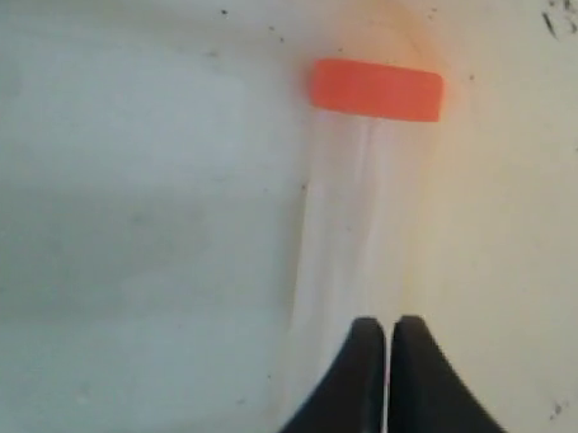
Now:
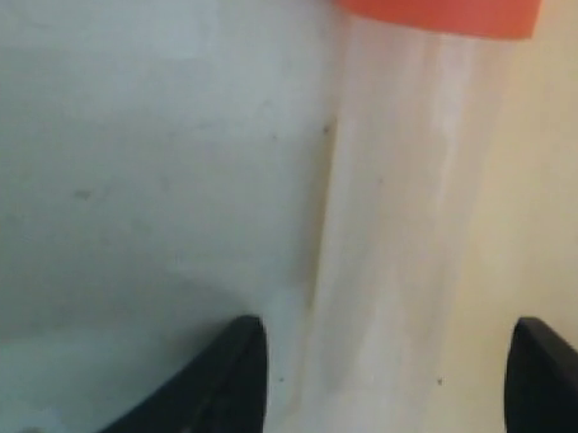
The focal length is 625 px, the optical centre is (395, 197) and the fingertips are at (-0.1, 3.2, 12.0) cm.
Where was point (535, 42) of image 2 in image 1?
[441, 123]
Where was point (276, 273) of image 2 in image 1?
[262, 299]
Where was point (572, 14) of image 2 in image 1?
[466, 106]
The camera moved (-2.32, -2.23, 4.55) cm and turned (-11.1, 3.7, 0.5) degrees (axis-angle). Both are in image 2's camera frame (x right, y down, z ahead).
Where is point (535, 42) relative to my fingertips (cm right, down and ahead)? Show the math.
Same point in image 1: (441, 123)
Lens distortion: small
Without the rotation = (441, 123) rotated by (11.1, -3.7, -0.5) degrees = (400, -4)
Parallax in x = 400 - 535 = -135 px
Pixels from centre = 400 - 395 = 5 px
Depth = (focal length * move right - pixels from centre * move ahead) / parallax = (625 * (-2.32) - 5 * 4.55) / (-135) = (-1450 - 22.75) / (-135) = -1472.75 / (-135) = 10.9 cm
Right of the camera = (x - centre x) * depth / focal length = (535 - 395) * 10.9 / 625 = 2.4 cm
Down from the camera = (y - centre y) * depth / focal length = (42 - 197) * 10.9 / 625 = -2.7 cm
From the fingertips = (right, down, depth) - fingertips = (2.4, -2.7, 10.9) - (-0.1, 3.2, 12.0) = (2.5, -5.9, -1.1) cm
Between the fingers? no
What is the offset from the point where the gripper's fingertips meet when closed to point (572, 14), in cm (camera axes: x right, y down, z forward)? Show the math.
Same point in image 1: (466, 106)
Lens distortion: small
Without the rotation = (466, 106) rotated by (11.1, -3.7, -0.5) degrees = (426, -23)
Parallax in x = 426 - 572 = -146 px
Pixels from centre = 426 - 395 = 31 px
Depth = (focal length * move right - pixels from centre * move ahead) / parallax = (625 * (-2.32) - 31 * 4.55) / (-146) = (-1450 - 141.05) / (-146) = -1591.05 / (-146) = 10.9 cm
Right of the camera = (x - centre x) * depth / focal length = (572 - 395) * 10.9 / 625 = 3.1 cm
Down from the camera = (y - centre y) * depth / focal length = (14 - 197) * 10.9 / 625 = -3.2 cm
From the fingertips = (right, down, depth) - fingertips = (3.1, -3.2, 10.9) - (-0.1, 3.2, 12.0) = (3.2, -6.4, -1.1) cm
Between the fingers? no
